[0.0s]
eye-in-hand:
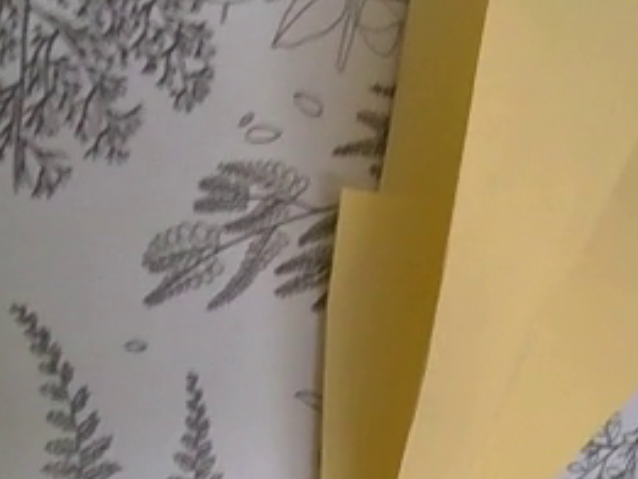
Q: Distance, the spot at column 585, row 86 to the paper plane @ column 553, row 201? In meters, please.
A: 0.02
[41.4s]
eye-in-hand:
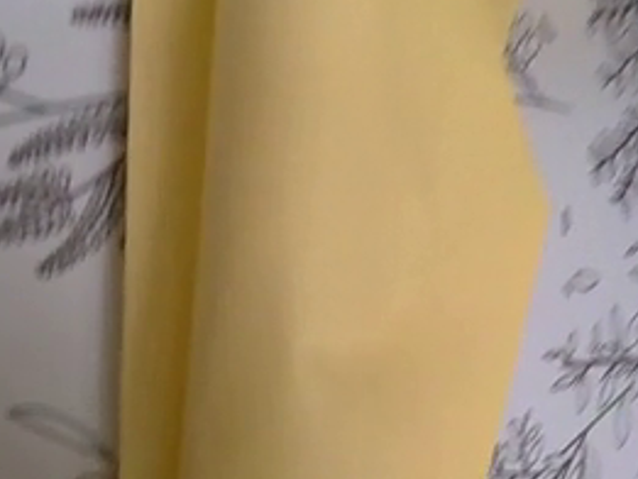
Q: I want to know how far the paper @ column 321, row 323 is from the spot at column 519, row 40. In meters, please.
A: 0.06
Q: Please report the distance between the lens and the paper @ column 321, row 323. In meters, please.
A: 0.11
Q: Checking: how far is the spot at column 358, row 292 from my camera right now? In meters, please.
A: 0.11
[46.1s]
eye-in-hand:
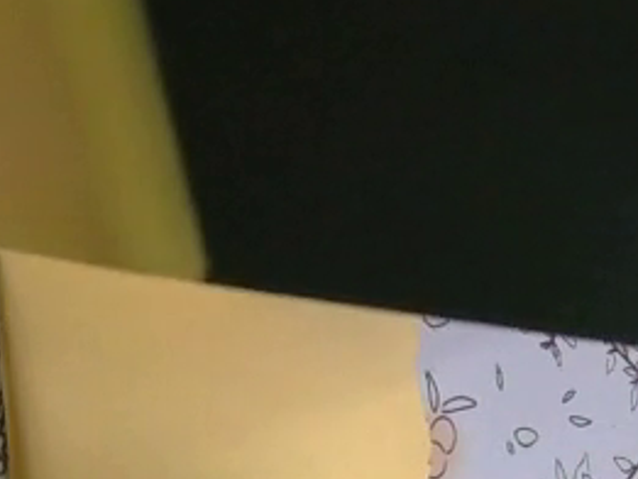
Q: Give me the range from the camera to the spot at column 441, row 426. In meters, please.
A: 0.12
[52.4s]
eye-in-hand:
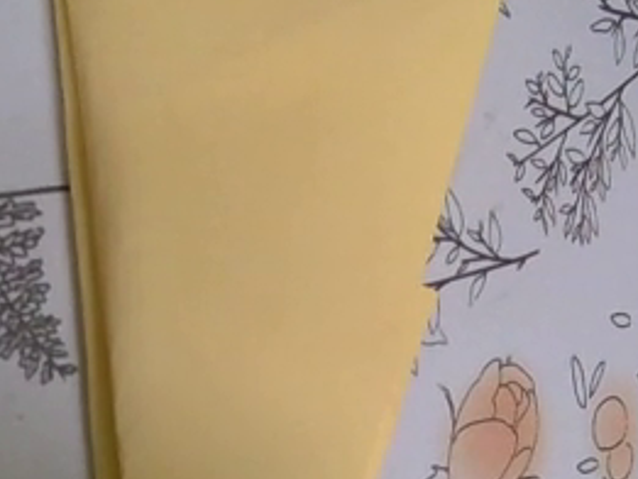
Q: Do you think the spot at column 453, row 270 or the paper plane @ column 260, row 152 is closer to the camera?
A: paper plane @ column 260, row 152
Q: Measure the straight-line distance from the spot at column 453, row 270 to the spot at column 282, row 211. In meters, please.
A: 0.03
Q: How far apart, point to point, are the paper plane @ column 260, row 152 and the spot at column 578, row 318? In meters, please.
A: 0.06
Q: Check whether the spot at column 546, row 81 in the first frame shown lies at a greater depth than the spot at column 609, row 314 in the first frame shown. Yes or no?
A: no
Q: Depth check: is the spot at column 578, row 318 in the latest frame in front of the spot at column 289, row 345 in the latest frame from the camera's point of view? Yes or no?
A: no
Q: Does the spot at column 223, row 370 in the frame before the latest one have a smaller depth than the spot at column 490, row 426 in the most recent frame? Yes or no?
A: yes
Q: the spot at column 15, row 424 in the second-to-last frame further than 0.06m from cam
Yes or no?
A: yes
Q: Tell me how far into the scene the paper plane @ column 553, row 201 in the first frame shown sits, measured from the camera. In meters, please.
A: 0.16
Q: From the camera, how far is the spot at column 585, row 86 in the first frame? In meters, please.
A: 0.16
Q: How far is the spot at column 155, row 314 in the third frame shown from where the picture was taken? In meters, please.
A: 0.09
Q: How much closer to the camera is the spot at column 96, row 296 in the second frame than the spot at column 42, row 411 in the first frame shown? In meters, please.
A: 0.03
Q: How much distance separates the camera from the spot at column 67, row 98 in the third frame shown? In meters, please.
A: 0.05
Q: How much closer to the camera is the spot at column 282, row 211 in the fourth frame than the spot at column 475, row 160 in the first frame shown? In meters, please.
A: 0.05
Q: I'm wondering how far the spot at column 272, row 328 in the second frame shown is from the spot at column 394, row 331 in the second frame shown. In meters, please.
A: 0.02
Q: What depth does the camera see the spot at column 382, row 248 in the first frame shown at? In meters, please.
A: 0.16
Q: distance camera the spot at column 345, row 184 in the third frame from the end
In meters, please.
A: 0.11
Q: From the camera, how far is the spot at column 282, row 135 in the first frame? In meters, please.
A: 0.16
